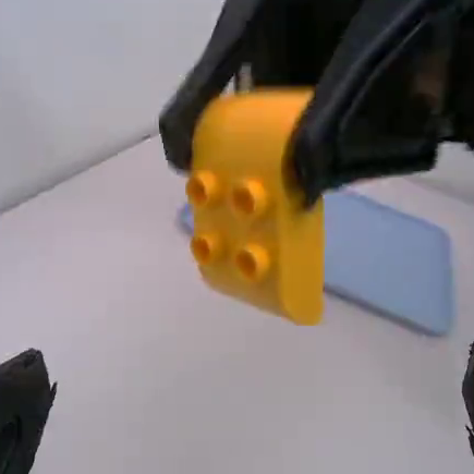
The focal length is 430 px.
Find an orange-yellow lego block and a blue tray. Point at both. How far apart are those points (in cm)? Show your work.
Orange-yellow lego block: pixel (257, 244), depth ≈ 10.3 cm
Blue tray: pixel (388, 258), depth ≈ 62.9 cm
Offset in the image plane ≈ 20.4 cm
Depth offset = 62.9 − 10.3 = 52.6 cm
Straight-line distance = √(offset in the image plane² + depth offset²) = √(20.4² + 52.6²) = 56.4 cm
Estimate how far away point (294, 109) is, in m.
0.097
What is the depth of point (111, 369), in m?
0.379
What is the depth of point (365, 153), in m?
0.113
